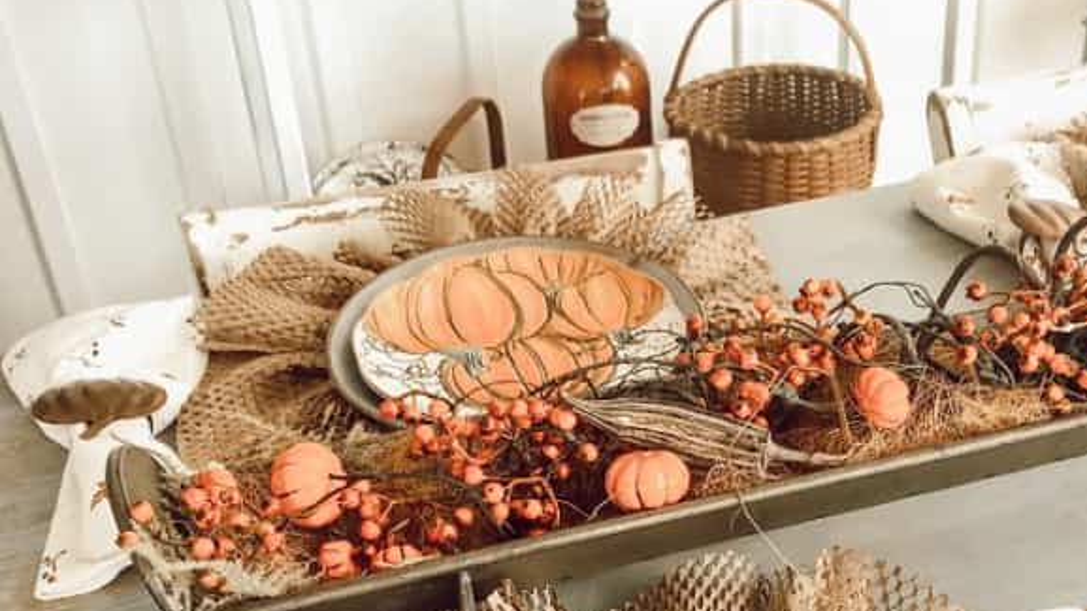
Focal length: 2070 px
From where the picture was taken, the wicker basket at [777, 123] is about 2.08m away.
